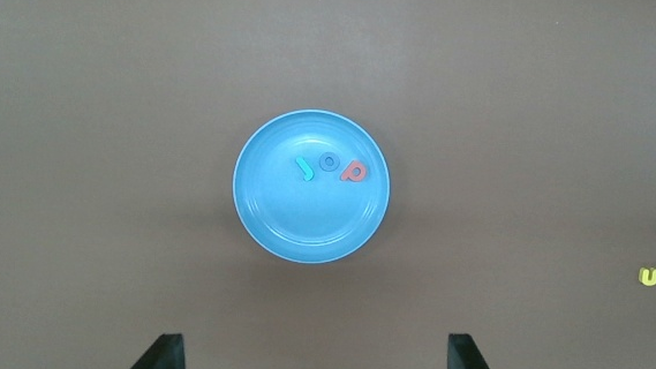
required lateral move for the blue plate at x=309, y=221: left
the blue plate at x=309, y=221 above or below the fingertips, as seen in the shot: above
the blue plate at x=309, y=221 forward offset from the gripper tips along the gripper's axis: 42.0cm
